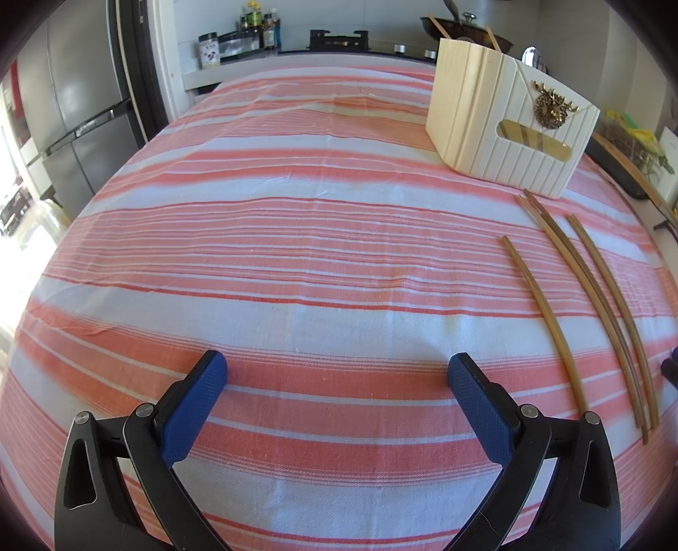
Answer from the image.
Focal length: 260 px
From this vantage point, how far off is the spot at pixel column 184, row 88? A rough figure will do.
Roughly 48 centimeters from the viewpoint.
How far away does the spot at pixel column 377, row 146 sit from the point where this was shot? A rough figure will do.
Close to 23 centimeters.
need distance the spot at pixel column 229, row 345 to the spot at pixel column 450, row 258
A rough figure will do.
~13 centimeters
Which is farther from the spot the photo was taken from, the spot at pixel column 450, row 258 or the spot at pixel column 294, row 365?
The spot at pixel column 450, row 258 sits farther back.
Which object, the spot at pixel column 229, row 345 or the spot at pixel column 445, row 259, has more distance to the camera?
My answer is the spot at pixel column 445, row 259.
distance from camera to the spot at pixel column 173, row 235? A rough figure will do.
Close to 16 centimeters.
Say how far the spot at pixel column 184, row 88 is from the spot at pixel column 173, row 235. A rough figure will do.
I'd say 66 centimeters.
